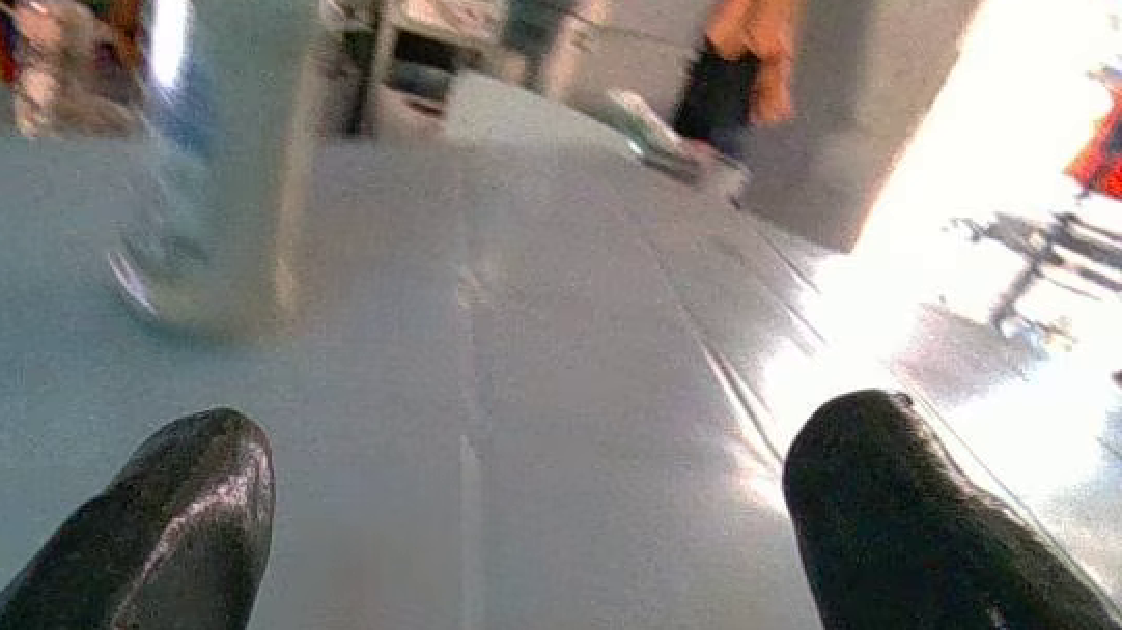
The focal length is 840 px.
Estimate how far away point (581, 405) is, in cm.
28.2
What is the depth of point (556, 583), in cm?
20.0
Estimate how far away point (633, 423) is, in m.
0.281
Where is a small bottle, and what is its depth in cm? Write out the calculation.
Location: (202, 260)
Endpoints: (143, 128), (311, 141)
Size in pixels = √((311 - 143)² + (141 - 128)²) = 169 px
True size ≈ 4.3 cm
Depth = focal length · true size / size in pixels = 840 · 4.3 / 169 = 21.4 cm
